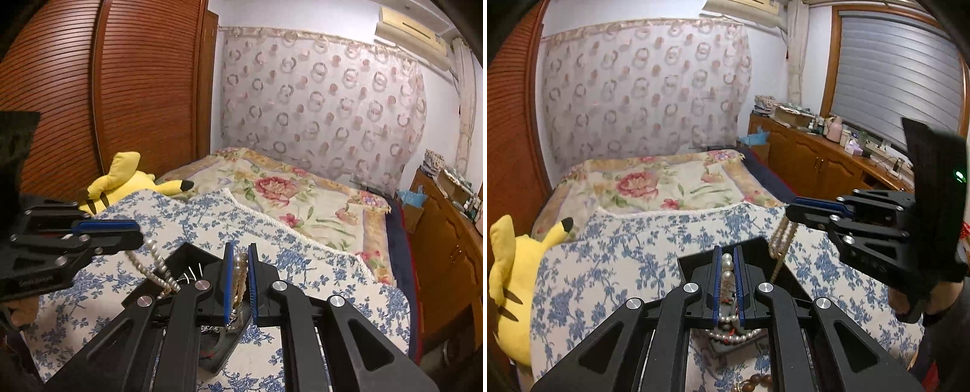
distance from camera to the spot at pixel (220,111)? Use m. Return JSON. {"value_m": 2.09}
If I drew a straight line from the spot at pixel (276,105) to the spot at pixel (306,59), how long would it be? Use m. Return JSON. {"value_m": 0.64}
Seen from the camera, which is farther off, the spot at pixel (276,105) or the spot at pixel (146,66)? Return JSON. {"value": "spot at pixel (276,105)"}
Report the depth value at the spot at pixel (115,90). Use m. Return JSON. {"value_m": 0.60}
